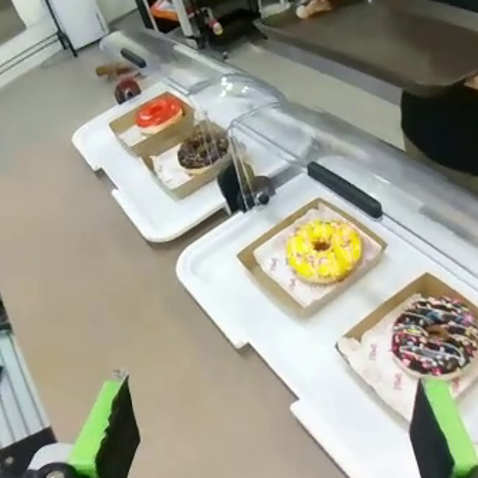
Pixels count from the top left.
<question>Tell me the width of the yellow donut seen at [325, 247] in the real world. Roughly is fine. Tell me briefly.</question>
<answer>That'd be about 4 inches.</answer>
<question>What's the range from the camera to the yellow donut seen at [325, 247]? Roughly is fine. Tell me briefly.</question>
<answer>Approximately 25 inches.</answer>
<question>What's the depth of the chocolate donut seen at [436, 332] in this frame? Roughly is fine. Tell me briefly.</question>
<answer>Maybe 20 inches.</answer>
<question>Now find how far the yellow donut seen at [325, 247] is from the chocolate donut seen at [436, 332]. Roughly is fine. Tell me briefly.</question>
<answer>7 inches</answer>
